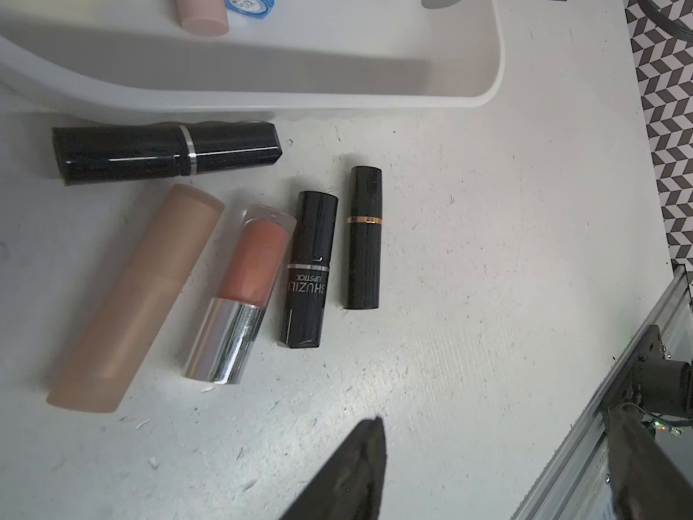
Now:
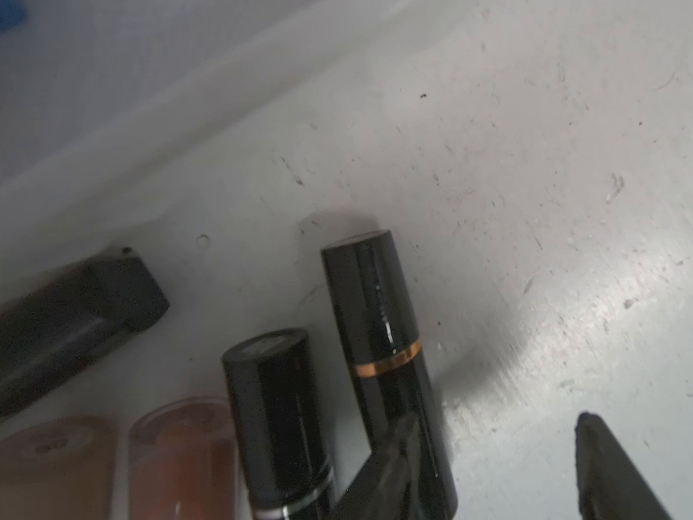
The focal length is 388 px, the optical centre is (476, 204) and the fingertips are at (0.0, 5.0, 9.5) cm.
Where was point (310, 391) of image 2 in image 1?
[333, 221]
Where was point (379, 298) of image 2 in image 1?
[375, 192]
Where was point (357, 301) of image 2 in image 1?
[366, 190]
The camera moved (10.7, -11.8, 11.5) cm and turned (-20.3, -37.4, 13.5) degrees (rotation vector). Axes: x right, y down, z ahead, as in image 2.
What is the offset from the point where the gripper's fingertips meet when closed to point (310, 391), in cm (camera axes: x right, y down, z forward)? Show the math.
Same point in image 1: (333, 221)
Lens distortion: small
Corrected for the turn = (333, 221) rotated by (20.3, 37.4, -13.5) degrees = (586, 79)
Disparity in y = 79 − 391 = -312 px
Pixels from centre = 79 − 204 = -125 px
Depth = (focal length × move down − pixels from centre × move ahead) / disparity = (388 × (-11.8) − (-125) × 11.5) / (-312) = (-4578.4 − (-1437.5)) / (-312) = -3140.9 / (-312) = 10.1 cm
Right of the camera ≈ -4.4 cm
Down from the camera ≈ 4.6 cm
Offset = (right, down, depth) − fingertips = (-4.4, 4.6, 10.1) − (0.0, 5.0, 9.5) = (-4.4, -0.4, 0.6) cm
If I closed now, would that point be between the fingertips? maybe
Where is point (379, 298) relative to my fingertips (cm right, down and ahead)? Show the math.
Same point in image 1: (375, 192)
Lens distortion: small
Corrected for the turn = (375, 192) rotated by (20.3, 37.4, -13.5) degrees = (623, 33)
Disparity in y = 33 − 298 = -265 px
Pixels from centre = 33 − 204 = -171 px
Depth = (focal length × move down − pixels from centre × move ahead) / disparity = (388 × (-11.8) − (-171) × 11.5) / (-265) = (-4578.4 − (-1966.5)) / (-265) = -2611.9 / (-265) = 9.9 cm
Right of the camera = (x − centre x) × depth / focal length = (379 − 476) × 9.9 / 388 = -2.5 cm
Down from the camera = (y − centre y) × depth / focal length = (298 − 204) × 9.9 / 388 = 2.4 cm
Offset = (right, down, depth) − fingertips = (-2.5, 2.4, 9.9) − (0.0, 5.0, 9.5) = (-2.5, -2.6, 0.4) cm
If I closed now, would that point be between the fingertips? no
